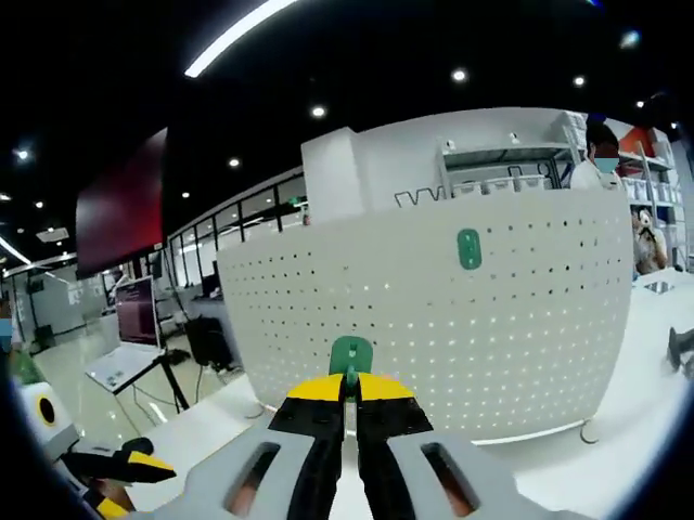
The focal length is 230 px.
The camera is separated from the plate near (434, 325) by 257 mm.
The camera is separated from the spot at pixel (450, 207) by 229 mm.
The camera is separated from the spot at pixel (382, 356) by 293 mm.
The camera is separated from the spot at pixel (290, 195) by 3763 mm.
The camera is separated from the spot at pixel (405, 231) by 255 mm.
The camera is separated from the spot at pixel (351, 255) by 288 mm.
